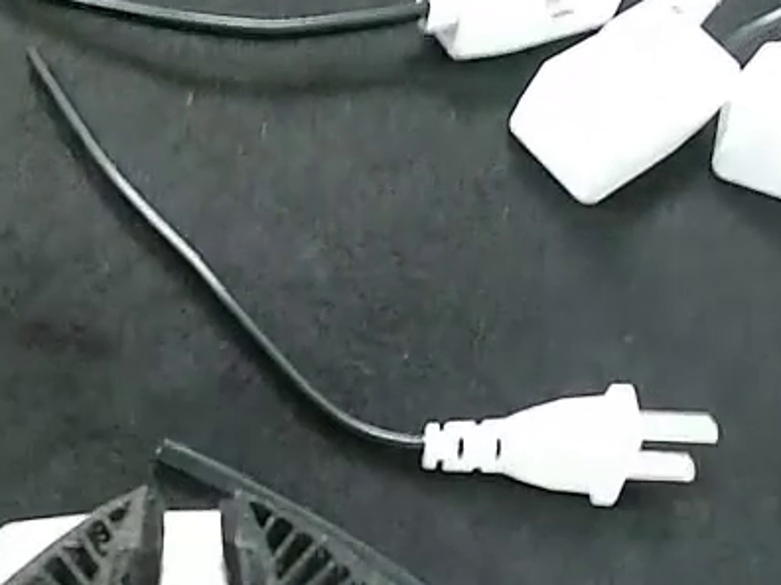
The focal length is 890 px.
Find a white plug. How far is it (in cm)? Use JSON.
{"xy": [610, 109], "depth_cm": 20.1}
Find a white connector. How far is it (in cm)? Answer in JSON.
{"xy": [578, 444], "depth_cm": 16.8}
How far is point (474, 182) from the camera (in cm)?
20.9
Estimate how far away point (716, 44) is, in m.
0.238
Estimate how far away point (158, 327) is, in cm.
18.3
